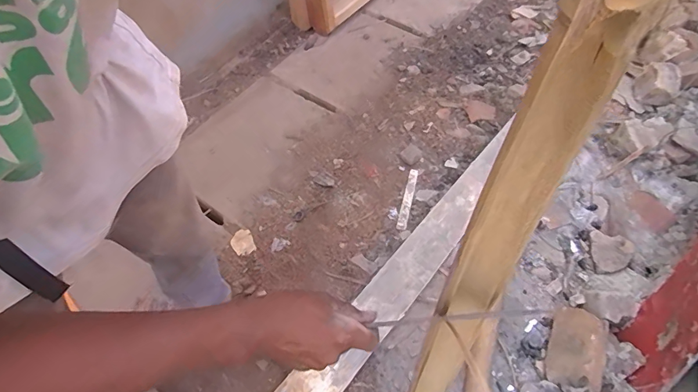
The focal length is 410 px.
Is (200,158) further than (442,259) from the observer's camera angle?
Yes

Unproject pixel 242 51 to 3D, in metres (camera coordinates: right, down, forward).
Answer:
(-0.451, -0.609, 1.725)

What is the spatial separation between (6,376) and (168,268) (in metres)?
0.551

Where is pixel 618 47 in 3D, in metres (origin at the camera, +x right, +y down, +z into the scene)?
(0.151, -0.083, 0.232)

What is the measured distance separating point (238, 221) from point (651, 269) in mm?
1175

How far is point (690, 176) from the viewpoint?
128.2 cm

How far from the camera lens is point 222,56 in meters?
1.702

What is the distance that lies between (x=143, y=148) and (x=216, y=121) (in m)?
1.117

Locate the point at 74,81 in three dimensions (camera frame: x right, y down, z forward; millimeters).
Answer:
(-184, -77, 272)

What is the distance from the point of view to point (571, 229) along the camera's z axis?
120.1 cm

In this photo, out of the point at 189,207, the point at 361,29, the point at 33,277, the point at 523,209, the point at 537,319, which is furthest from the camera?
the point at 361,29

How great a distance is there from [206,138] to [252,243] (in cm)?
48.9

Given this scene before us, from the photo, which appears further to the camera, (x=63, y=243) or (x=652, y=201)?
(x=652, y=201)

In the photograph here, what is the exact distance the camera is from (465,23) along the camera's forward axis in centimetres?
182.4

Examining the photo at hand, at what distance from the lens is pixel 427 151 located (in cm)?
137.0

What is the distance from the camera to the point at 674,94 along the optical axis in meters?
1.450

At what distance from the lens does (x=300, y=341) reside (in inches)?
14.74

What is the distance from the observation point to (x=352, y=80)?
1646mm

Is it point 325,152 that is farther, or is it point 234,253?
point 325,152

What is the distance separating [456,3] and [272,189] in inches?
50.43

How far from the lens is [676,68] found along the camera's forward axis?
1.470 metres

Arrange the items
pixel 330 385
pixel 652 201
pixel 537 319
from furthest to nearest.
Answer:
pixel 652 201 > pixel 537 319 > pixel 330 385

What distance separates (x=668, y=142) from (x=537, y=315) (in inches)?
31.35
